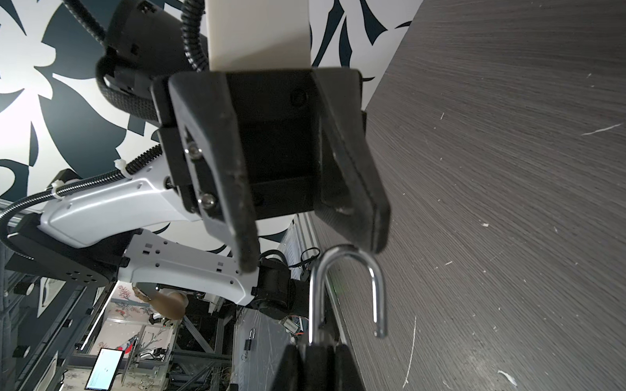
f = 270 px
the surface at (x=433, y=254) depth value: 33 centimeters
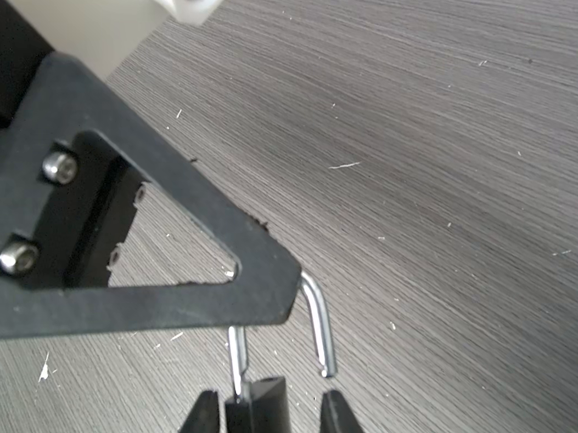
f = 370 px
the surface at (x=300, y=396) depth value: 23 centimeters
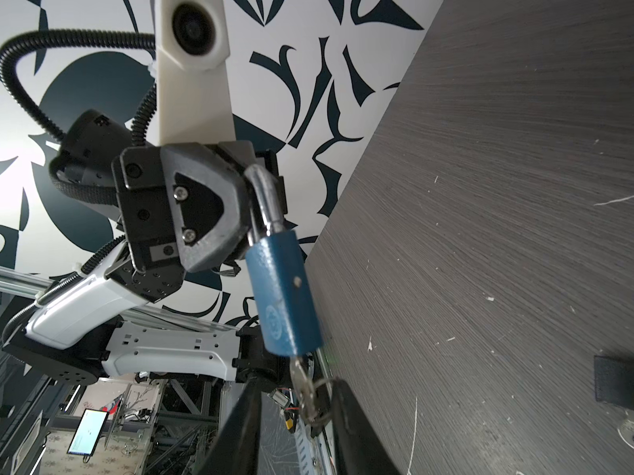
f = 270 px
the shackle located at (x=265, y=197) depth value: 9 centimeters
